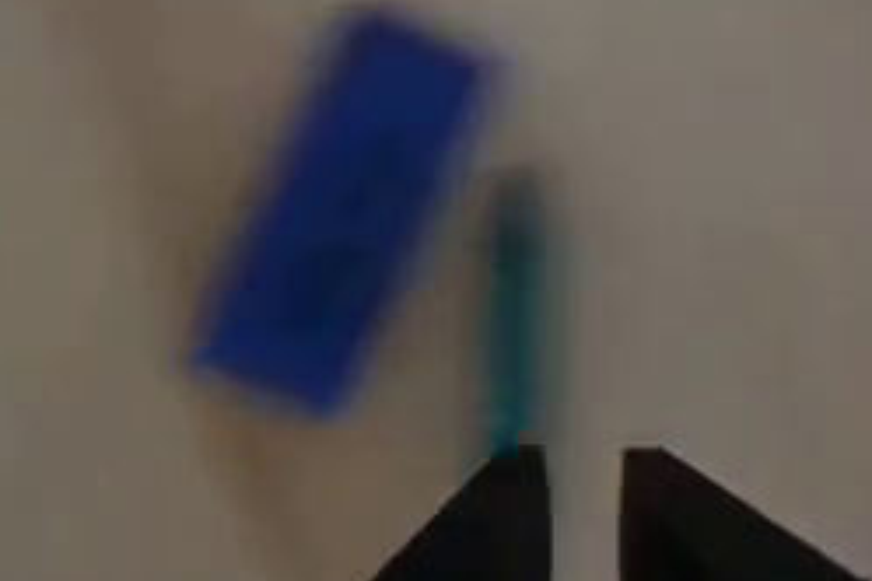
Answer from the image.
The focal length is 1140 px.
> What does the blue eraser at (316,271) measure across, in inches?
roughly 0.8 inches
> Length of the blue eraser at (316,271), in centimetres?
It comes to about 4.8 centimetres.
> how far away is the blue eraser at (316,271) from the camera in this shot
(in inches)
It's 5.6 inches away.
